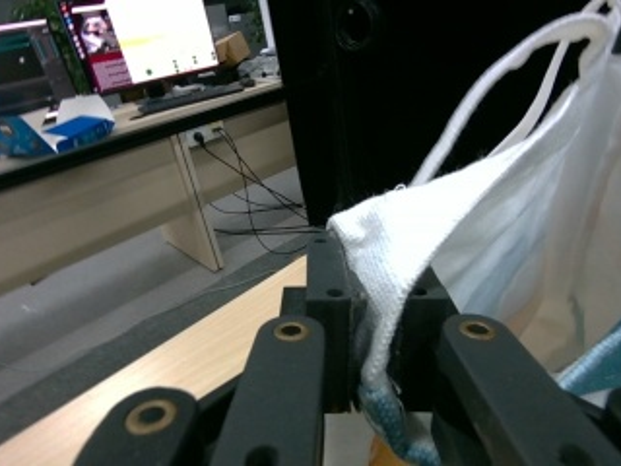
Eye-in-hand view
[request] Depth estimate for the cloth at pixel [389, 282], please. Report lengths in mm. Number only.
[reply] 84
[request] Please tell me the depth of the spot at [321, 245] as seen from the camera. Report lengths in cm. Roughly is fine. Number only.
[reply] 10
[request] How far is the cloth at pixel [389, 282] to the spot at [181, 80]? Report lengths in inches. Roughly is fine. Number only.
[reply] 83
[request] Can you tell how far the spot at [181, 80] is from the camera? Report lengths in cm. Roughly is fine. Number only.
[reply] 197
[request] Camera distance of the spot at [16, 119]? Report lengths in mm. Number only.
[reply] 1317
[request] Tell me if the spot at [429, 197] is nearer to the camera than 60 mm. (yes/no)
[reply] no
